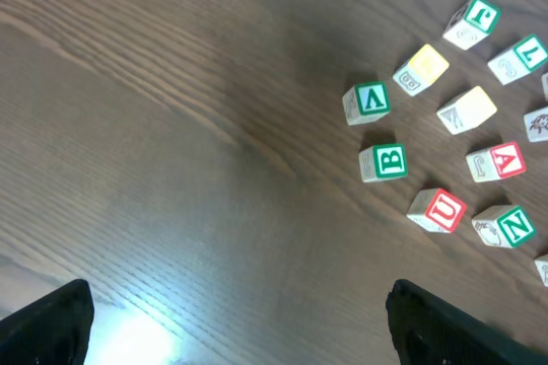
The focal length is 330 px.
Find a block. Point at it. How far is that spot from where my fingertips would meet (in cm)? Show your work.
Where the fingertips would meet: pixel (234, 299), depth ≈ 9.5 cm
Block: pixel (425, 66), depth ≈ 30.6 cm
Forward = object depth − fingertip depth = 30.6 − 9.5 = 21.1 cm
Right of the fingertips ≈ 17.6 cm
Down from the fingertips ≈ -14.3 cm
Total distance = √(forward² + right² + down²) = √(21.1² + 17.6² + (-14.3)²) = 31.0 cm
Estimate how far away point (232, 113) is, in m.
0.322
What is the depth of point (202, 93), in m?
0.322
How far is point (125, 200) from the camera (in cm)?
30.7
